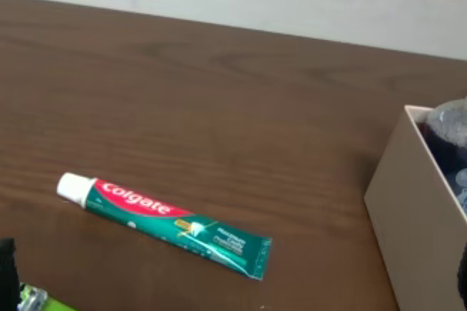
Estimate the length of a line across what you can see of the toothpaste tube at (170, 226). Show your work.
True size ≈ 14.5 cm
Edge pixels: (57, 186), (266, 260)
Size in pixels = √((266 - 57)² + (260 - 186)²) = 222 px
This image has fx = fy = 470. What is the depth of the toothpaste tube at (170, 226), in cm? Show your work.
Distance from the camera = focal length × true size / size in pixels = 470 × 14.5 / 222 = 30.7 cm
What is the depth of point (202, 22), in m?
0.61
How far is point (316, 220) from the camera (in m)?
0.34
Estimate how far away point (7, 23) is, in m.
0.52
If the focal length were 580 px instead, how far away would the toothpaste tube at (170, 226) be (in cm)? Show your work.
Distance from the camera = focal length × true size / size in pixels = 580 × 14.5 / 222 = 37.9 cm
